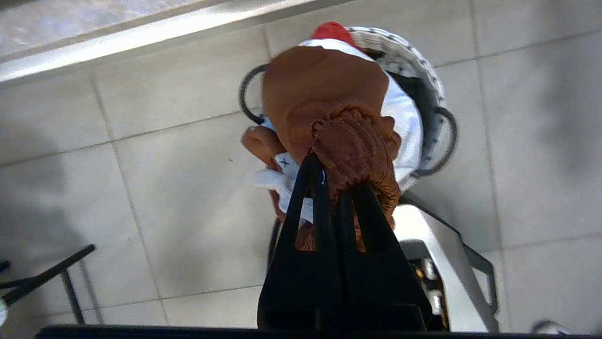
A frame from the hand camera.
[request] Estimate depth: the laundry basket @ (423, 70). Give it in centimetres. Number only.
[reply] 61
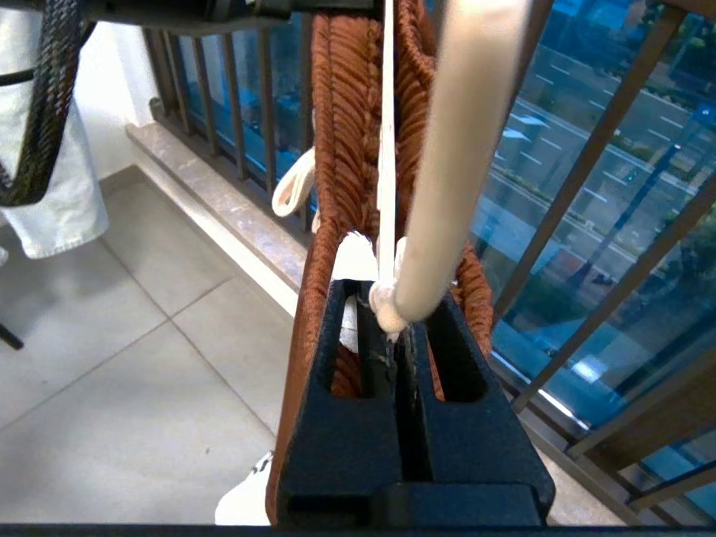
[request] Estimate depth: the tiled floor @ (88, 388). Give it in centimetres. Number only.
[reply] 130
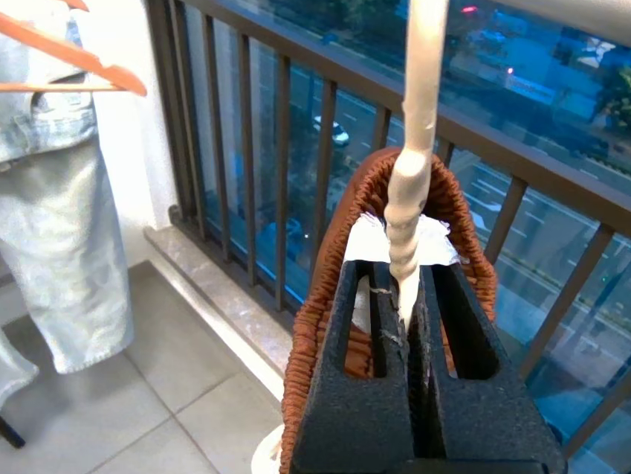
[request] Estimate depth: pixel (175, 353). Give it in centimetres. Number only.
[reply] 170
